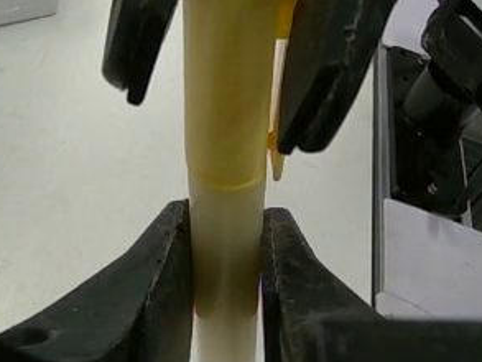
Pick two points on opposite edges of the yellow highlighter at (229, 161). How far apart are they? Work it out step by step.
Real size ≈ 1.4 cm
Endpoints: (186, 158), (266, 164)
Size in pixels = √((266 - 186)² + (164 - 158)²) = 80 px
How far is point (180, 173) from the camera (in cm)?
49.1
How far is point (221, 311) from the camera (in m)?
0.13
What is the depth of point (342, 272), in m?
0.48
